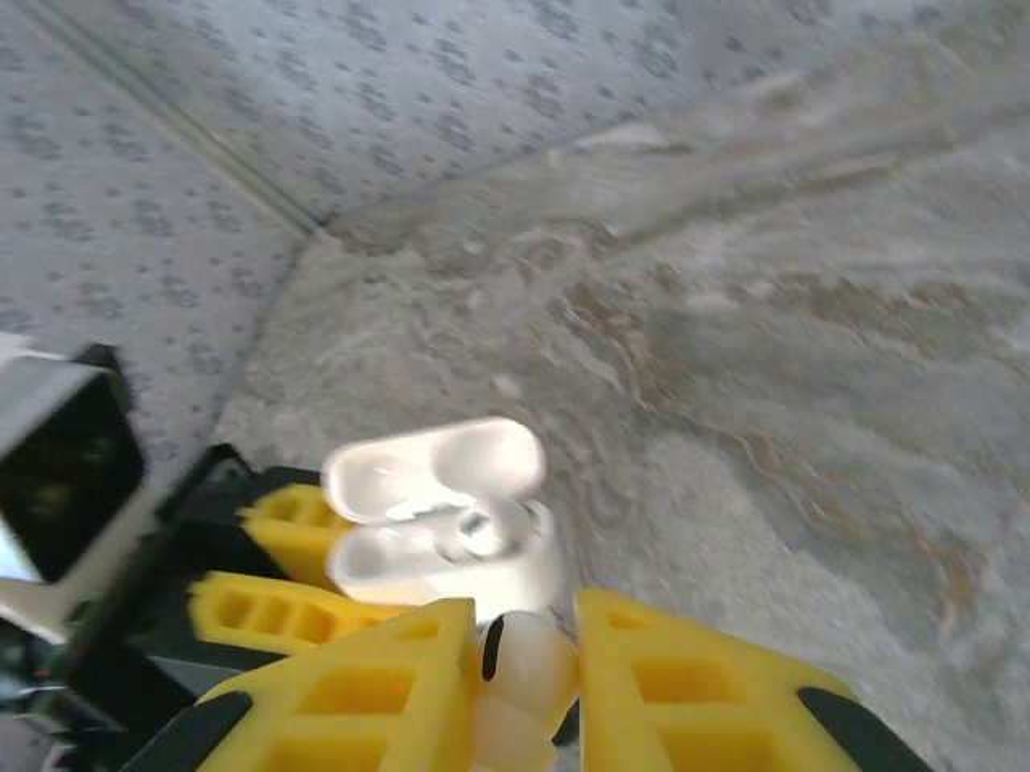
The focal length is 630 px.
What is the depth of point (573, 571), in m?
0.359
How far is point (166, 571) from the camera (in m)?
0.180
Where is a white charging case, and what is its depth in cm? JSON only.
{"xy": [444, 510], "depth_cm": 16.3}
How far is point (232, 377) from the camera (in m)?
0.805
